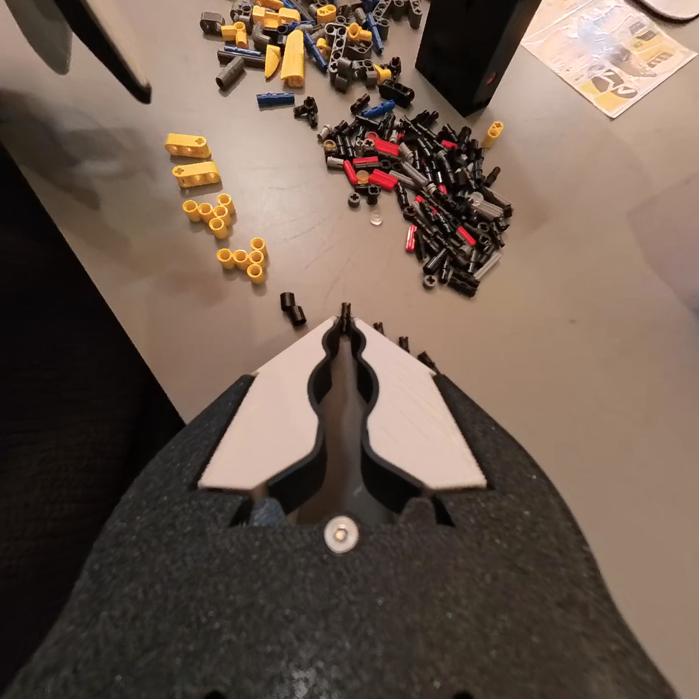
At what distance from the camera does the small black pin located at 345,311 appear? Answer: 154 mm
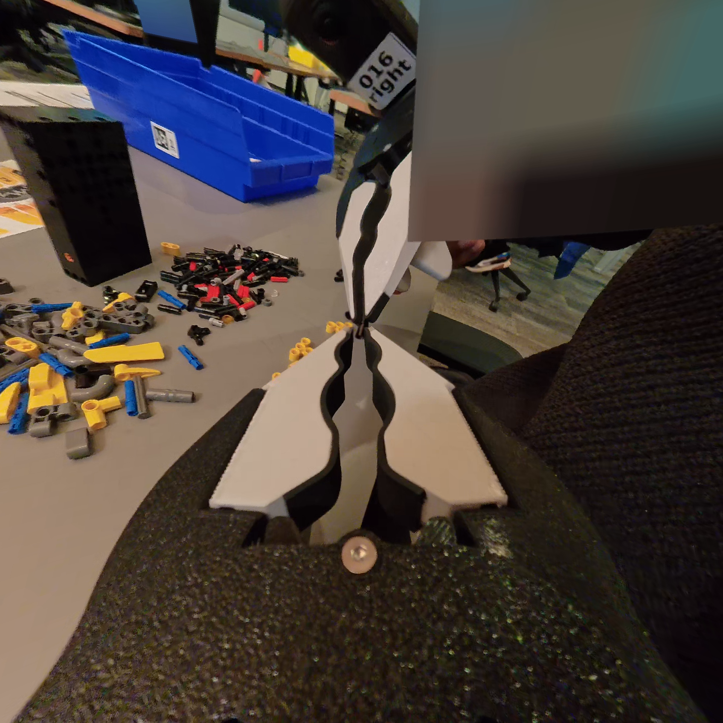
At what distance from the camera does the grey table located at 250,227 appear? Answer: 370 mm
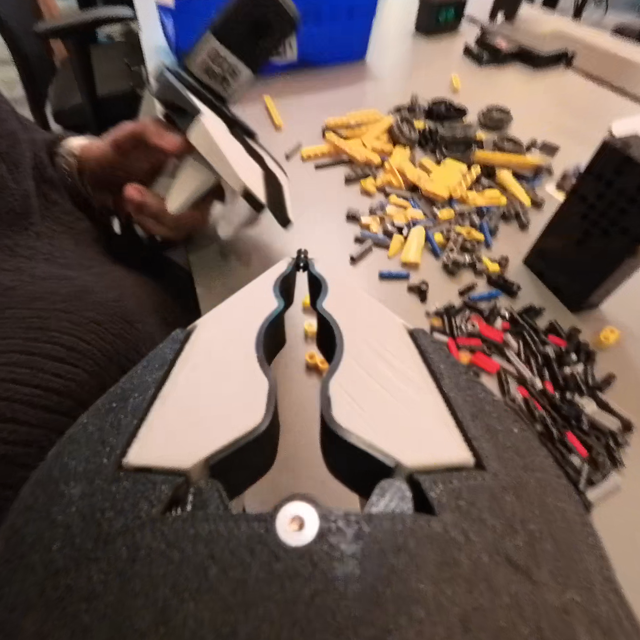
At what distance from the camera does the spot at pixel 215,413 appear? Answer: 74 mm
